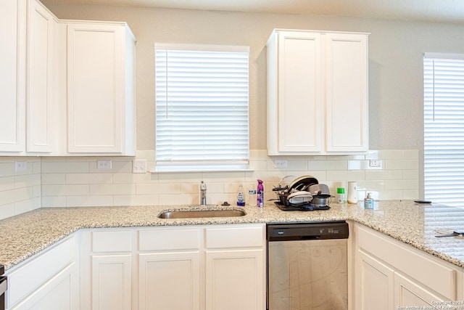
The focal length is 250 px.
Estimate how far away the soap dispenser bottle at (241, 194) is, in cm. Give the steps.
Edge pixels: (242, 184), (240, 206)
Real size ≈ 19.7 cm
Size in the image = sqrt((242 - 240)^2 + (206 - 184)^2) = 22 px
Depth = focal length * real size / size in the image = 250 * 19.7 / 22 = 223.9 cm
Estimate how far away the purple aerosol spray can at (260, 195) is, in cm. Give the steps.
Edge pixels: (260, 179), (259, 207)
Real size ≈ 24.8 cm
Size in the image = sqrt((260 - 259)^2 + (207 - 179)^2) = 28 px
Depth = focal length * real size / size in the image = 250 * 24.8 / 28 = 221.4 cm
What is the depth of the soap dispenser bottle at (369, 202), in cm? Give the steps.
Edge pixels: (369, 192), (369, 209)
Real size ≈ 14.4 cm
Size in the image = 209 - 192 = 17 px
Depth = focal length * real size / size in the image = 250 * 14.4 / 17 = 211.8 cm
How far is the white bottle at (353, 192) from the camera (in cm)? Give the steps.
Edge pixels: (352, 181), (352, 203)
Real size ≈ 20.9 cm
Size in the image = 203 - 181 = 22 px
Depth = focal length * real size / size in the image = 250 * 20.9 / 22 = 237.5 cm
